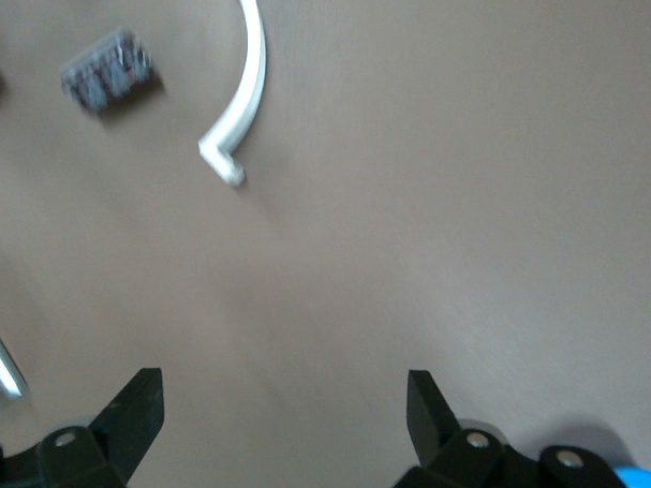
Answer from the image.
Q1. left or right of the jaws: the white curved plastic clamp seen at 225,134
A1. left

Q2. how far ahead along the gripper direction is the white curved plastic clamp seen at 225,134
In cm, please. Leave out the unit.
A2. 8.7

